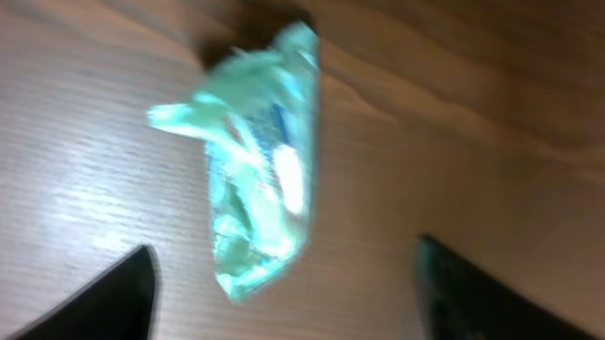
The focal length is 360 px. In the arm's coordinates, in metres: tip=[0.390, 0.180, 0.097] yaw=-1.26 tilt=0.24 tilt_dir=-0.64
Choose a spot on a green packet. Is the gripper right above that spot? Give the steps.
Green packet: at (248, 111)
Going straight down, the gripper lands at: (246, 176)
Offset right in the image: about 0.001 m
Offset up in the image: about 0.028 m
Image right, in the arm's axes = (cos(yaw), sin(yaw)) = (cos(-1.26), sin(-1.26)) = (0.306, -0.952)
Image up, in the arm's axes = (-sin(yaw), cos(yaw)) = (0.952, 0.306)
Move = offset right * image right + offset up * image up = 0.001 * (0.306, -0.952) + 0.028 * (0.952, 0.306) = (0.027, 0.008) m
Target = tip + move = (0.390, 0.180) + (0.027, 0.008) = (0.417, 0.188) m
Distance to move = sqrt(0.027^2 + 0.008^2) = 0.028 m
Lined up (within 0.02 m)? 0.028 >= 0.02, so no
